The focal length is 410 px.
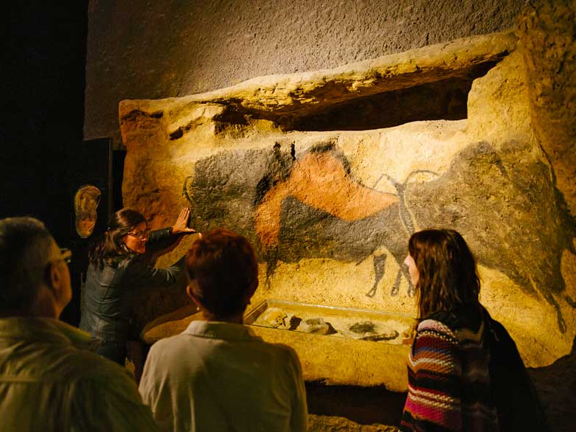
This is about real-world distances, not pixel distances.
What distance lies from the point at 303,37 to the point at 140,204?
1.74 meters

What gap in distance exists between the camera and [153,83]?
3484mm

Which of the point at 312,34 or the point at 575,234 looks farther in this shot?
the point at 312,34

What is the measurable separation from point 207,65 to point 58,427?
311cm

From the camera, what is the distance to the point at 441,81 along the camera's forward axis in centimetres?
261

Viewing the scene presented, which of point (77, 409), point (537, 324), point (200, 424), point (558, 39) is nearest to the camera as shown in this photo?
point (77, 409)

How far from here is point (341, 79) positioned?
2589 mm

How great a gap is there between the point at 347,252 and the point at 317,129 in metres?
0.99

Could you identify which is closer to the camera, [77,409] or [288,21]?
[77,409]

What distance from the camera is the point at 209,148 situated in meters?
2.97

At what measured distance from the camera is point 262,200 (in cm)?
285

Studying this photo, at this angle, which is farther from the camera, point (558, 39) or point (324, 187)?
point (324, 187)

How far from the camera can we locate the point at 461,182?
7.71ft

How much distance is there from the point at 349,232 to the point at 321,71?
1068 millimetres

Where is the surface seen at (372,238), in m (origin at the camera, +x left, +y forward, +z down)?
(-0.55, 2.65, 0.15)

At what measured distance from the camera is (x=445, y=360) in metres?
1.09

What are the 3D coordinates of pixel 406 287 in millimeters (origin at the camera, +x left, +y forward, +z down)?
(-732, 2534, 444)

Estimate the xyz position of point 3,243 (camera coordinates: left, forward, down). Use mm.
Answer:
(525, 735, 51)

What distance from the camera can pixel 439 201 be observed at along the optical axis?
242 centimetres

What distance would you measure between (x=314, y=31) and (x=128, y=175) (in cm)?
176

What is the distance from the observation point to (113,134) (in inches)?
141

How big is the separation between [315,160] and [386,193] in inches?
20.9

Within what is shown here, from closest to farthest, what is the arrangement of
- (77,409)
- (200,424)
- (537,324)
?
(77,409) → (200,424) → (537,324)
